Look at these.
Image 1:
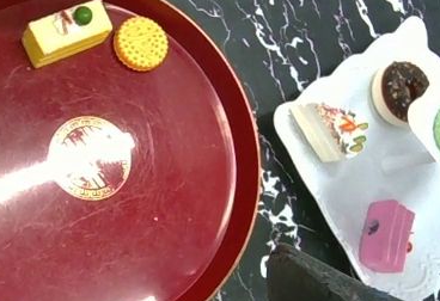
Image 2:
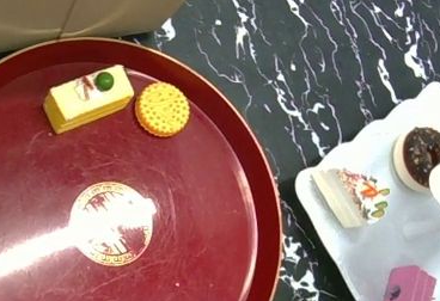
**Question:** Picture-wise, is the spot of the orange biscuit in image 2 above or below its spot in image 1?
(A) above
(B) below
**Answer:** (B)

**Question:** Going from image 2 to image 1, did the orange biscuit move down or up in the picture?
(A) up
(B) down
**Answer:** (A)

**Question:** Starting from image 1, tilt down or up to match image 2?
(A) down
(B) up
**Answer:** (B)

